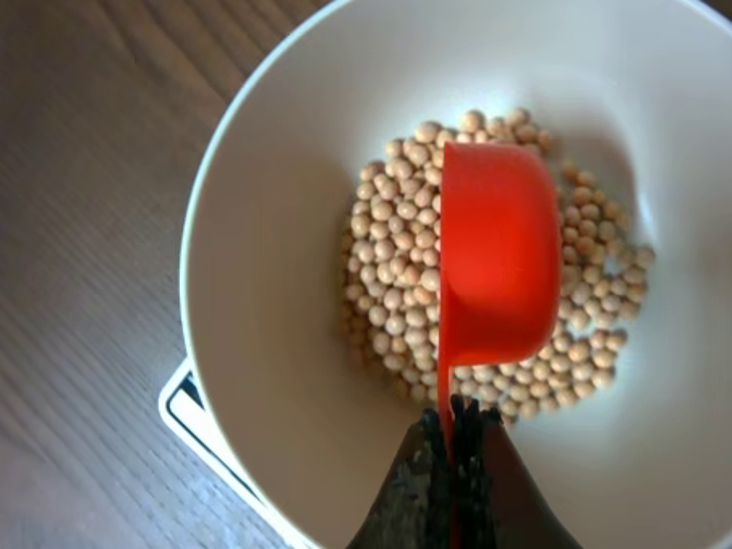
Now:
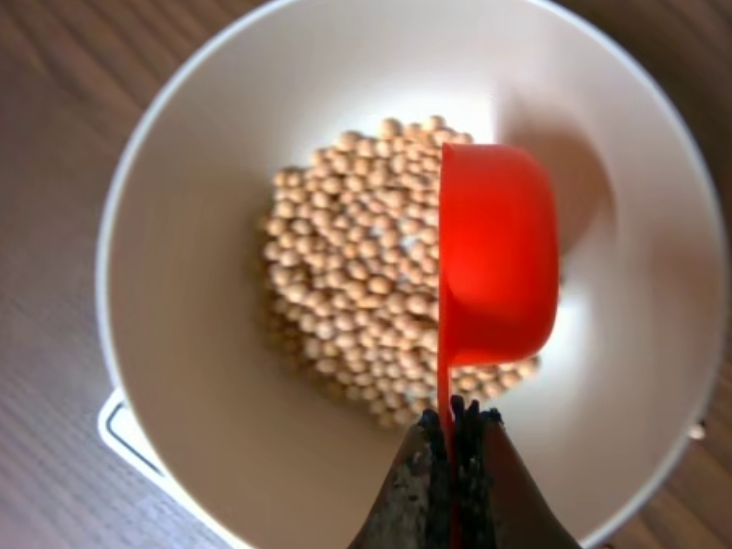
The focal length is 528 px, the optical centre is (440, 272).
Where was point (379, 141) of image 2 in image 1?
[460, 133]
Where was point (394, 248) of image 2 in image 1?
hidden
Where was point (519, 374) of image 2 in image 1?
[593, 384]
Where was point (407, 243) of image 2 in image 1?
hidden
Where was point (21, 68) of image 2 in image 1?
[104, 48]
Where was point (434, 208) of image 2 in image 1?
hidden
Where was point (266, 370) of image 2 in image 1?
[332, 362]
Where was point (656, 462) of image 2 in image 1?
out of view
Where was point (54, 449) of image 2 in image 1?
[114, 424]
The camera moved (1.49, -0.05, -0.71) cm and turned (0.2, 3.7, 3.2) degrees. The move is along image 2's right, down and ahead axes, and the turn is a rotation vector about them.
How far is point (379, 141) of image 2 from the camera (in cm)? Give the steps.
Match in image 1: (460, 133)
Lens distortion: small
Without the rotation = (460, 133) rotated by (-0.2, -3.7, -3.2) degrees = (418, 135)
Shift in x = 418 − 379 = 39 px
Pixels from centre = 418 − 440 = -22 px
Depth = (focal length × move right − pixels from centre × move ahead) / shift = (528 × 1.49 − (-22) × (-0.71)) / 39 = (786.72 − 15.62) / 39 = 771.1 / 39 = 19.8 cm
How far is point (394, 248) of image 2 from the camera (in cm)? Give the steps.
Match in image 1: hidden, so can't triangulate
Estimated depth ≈ 19.7 cm
